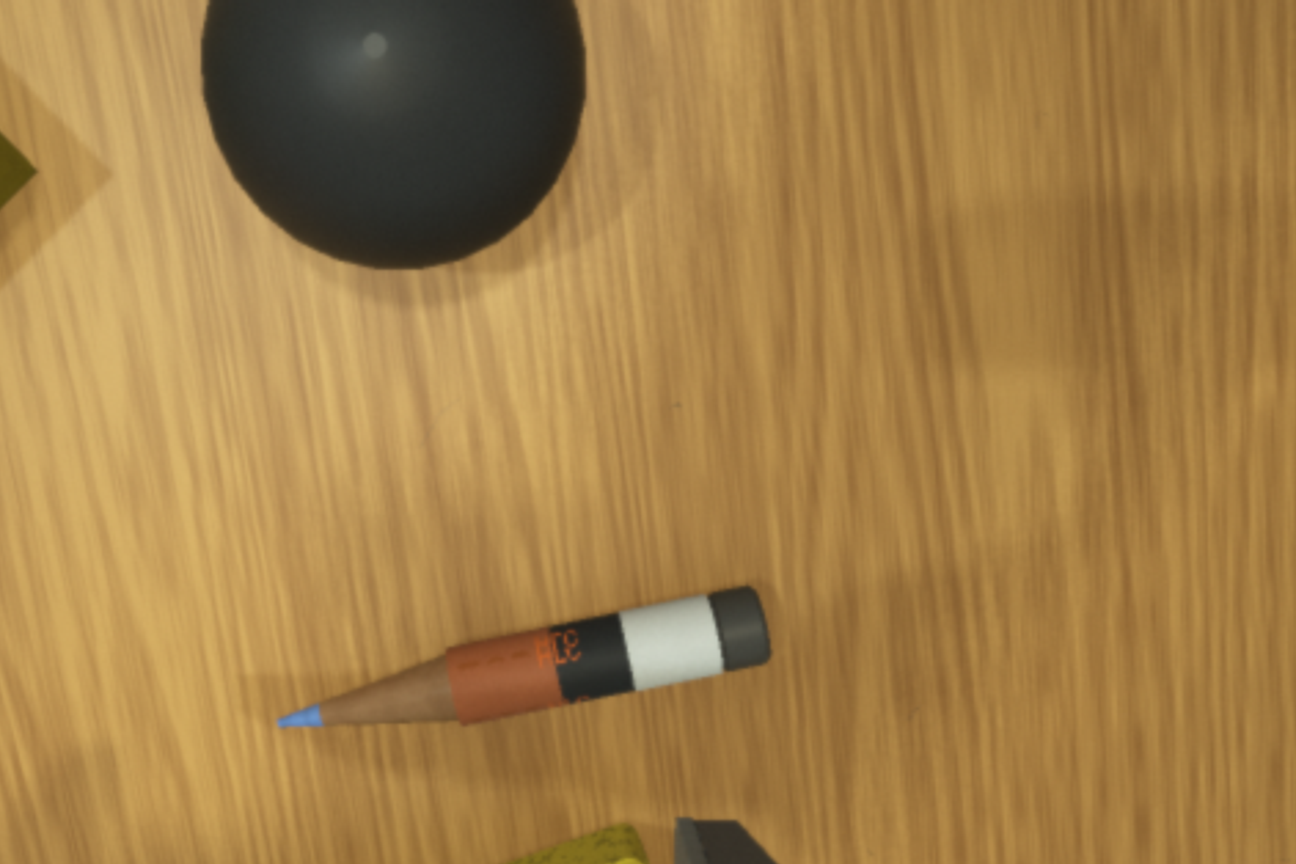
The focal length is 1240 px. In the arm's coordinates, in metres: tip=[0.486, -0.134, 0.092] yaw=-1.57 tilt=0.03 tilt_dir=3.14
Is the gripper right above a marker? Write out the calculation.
Marker: at (562, 664)
Going straight down, the gripper lands at: (377, 661)
Error right in the image ≈ 0.034 m
Error up in the image ≈ 0.004 m
Image right, in the arm's axes = (cos(yaw), sin(yaw)) = (cos(-1.57), sin(-1.57)) = (0.001, -1.000)
Image up, in the arm's axes = (-sin(yaw), cos(yaw)) = (1.000, 0.001)
Move = error right × image right + error up × image up = 0.034 × (0.001, -1.000) + 0.004 × (1.000, 0.001) = (0.004, -0.034) m
New position = tip + move = (0.486, -0.134) + (0.004, -0.034) = (0.490, -0.168) m
Distance to move = √(0.004² + (-0.034)²) = 0.034 m
Lined up (within 0.02 m)? 0.034 ≥ 0.02, so no
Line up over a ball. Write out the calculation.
Ball: at (394, 119)
Going straight down, the gripper lands at: (377, 661)
Error right in the image ≈ 0.010 m
Error up in the image ≈ 0.092 m
Image right, in the arm's axes = (cos(yaw), sin(yaw)) = (cos(-1.57), sin(-1.57)) = (0.001, -1.000)
Image up, in the arm's axes = (-sin(yaw), cos(yaw)) = (1.000, 0.001)
Move = error right × image right + error up × image up = 0.010 × (0.001, -1.000) + 0.092 × (1.000, 0.001) = (0.092, -0.010) m
New position = tip + move = (0.486, -0.134) + (0.092, -0.010) = (0.578, -0.144) m
Distance to move = √(0.092² + (-0.010)²) = 0.093 m
Lined up before the move (within 0.02 m)? 0.093 ≥ 0.02, so no
